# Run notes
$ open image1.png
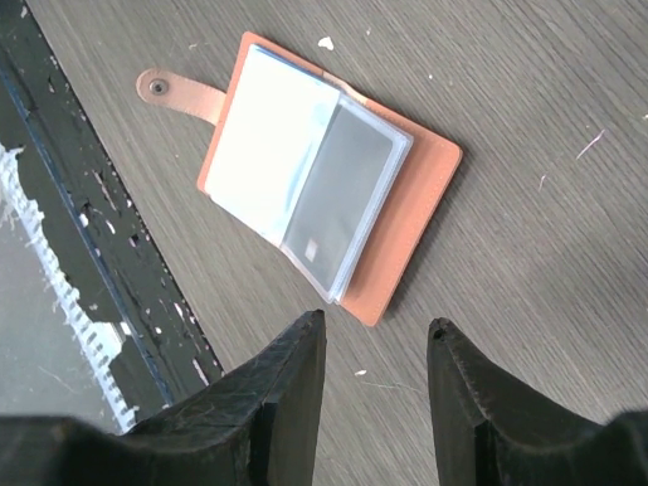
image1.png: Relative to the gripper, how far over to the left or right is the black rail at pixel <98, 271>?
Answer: Probably 21.7 centimetres to the left.
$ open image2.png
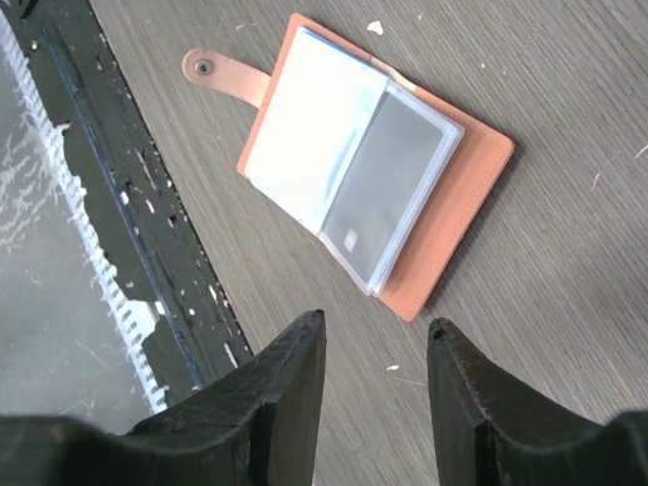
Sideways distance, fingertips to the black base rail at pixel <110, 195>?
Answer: 21.6 centimetres to the left, more or less.
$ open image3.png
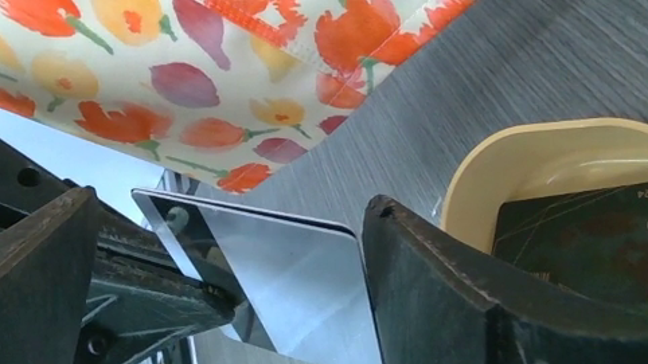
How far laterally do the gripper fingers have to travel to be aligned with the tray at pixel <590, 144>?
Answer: Close to 11.9 centimetres to the right.
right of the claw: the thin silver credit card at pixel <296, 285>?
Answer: yes
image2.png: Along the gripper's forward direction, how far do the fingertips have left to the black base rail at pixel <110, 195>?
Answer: It's 23.8 centimetres.
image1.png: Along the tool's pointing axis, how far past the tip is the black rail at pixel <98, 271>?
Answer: Close to 18.3 centimetres.
